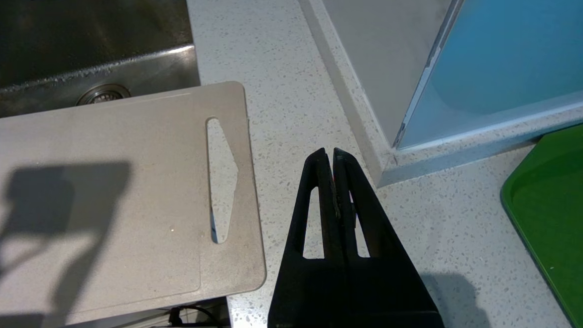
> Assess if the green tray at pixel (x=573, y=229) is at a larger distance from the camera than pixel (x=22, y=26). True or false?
False.
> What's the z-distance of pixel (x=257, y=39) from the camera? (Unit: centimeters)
Depth: 50.0 cm.
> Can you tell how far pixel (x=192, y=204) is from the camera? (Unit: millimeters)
That's 358 mm.
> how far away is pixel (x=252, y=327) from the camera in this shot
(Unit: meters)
It's 0.290 m away.
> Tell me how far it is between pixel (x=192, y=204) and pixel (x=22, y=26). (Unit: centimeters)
I'd say 60.0 cm.
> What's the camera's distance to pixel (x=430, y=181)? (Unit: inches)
14.2 in from the camera.
